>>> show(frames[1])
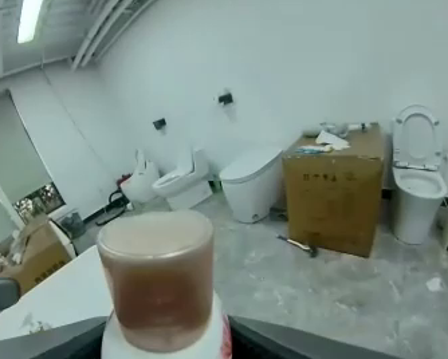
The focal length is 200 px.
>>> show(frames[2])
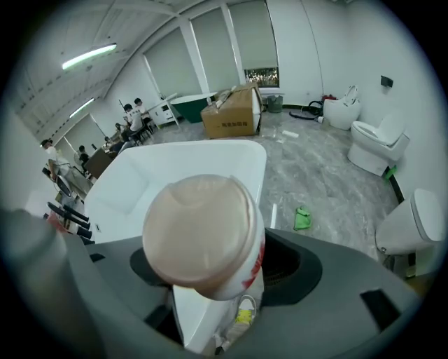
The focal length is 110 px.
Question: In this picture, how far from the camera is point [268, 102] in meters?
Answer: 1.82 m.

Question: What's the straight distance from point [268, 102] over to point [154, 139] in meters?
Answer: 3.13 m.

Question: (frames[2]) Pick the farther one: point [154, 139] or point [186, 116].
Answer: Point [154, 139].

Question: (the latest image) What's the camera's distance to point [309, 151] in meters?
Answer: 1.04 m.

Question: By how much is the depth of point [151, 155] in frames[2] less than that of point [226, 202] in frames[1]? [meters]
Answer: 1.60 m.

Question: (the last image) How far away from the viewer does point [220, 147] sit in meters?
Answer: 0.47 m.

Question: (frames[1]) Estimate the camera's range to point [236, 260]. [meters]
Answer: 1.43 m.

